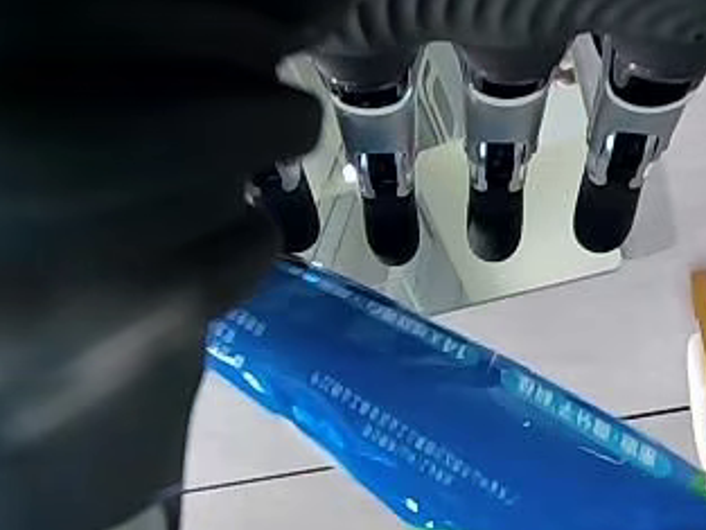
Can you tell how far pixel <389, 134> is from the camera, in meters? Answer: 0.158
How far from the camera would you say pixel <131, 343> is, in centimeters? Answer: 6.5
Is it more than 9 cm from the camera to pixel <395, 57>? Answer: yes
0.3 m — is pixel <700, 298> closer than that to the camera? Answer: no
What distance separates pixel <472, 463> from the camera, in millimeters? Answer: 171
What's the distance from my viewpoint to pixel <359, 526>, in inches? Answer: 36.0
